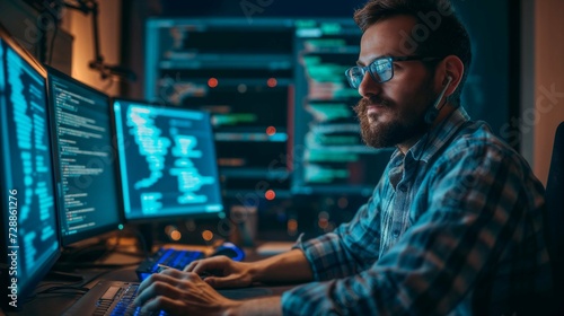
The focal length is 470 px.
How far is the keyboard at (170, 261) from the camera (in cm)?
121.2
